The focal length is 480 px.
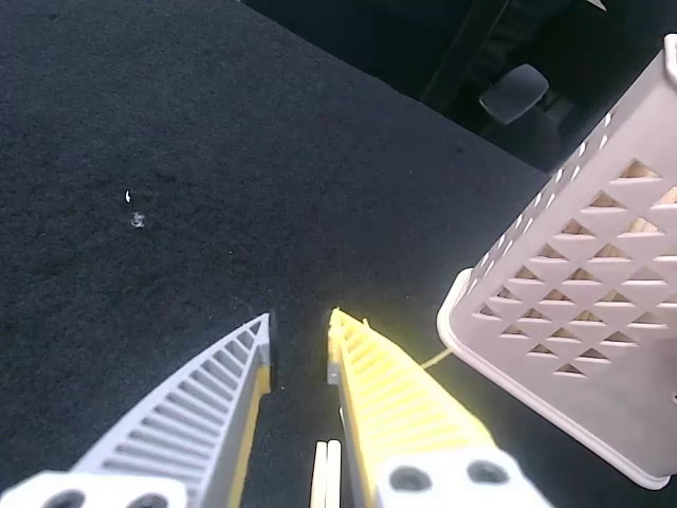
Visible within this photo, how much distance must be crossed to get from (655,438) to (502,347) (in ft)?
0.26

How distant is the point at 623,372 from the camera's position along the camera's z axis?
8.51 inches

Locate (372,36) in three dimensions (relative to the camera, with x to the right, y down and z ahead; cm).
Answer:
(6.1, -28.5, 64.7)

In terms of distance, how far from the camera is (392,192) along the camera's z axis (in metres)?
0.33

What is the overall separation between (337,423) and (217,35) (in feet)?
1.04

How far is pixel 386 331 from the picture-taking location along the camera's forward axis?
0.830 feet

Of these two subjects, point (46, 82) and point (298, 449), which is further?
point (46, 82)

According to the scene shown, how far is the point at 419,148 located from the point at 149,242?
22.7 cm

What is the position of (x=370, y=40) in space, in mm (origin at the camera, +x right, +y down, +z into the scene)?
(59, -281, 651)

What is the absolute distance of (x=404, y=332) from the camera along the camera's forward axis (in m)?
0.26

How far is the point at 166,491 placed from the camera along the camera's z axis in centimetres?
7.2

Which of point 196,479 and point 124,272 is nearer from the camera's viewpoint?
point 196,479

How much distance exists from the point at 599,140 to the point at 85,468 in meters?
0.20

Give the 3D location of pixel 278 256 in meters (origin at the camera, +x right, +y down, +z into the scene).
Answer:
(-0.026, 0.004, 0.260)

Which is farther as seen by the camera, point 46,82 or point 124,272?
point 46,82

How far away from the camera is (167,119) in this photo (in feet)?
0.99

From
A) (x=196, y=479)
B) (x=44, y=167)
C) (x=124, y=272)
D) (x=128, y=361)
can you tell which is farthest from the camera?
(x=44, y=167)

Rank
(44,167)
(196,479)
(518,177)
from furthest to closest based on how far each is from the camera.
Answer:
(518,177)
(44,167)
(196,479)

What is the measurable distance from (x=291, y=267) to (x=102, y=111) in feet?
0.49

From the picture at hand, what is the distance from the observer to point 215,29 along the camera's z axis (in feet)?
1.28

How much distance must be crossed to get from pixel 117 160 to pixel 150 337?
111 millimetres

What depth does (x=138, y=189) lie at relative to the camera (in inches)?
10.14

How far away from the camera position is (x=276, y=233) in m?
0.27
